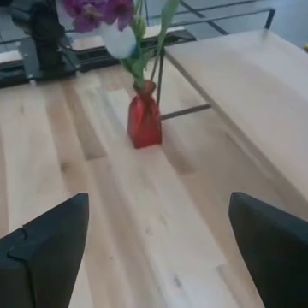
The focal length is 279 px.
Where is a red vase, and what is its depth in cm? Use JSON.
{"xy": [145, 120], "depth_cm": 46.0}
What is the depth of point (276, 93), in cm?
34.8
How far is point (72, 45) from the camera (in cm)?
72.2
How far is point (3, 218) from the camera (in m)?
0.401
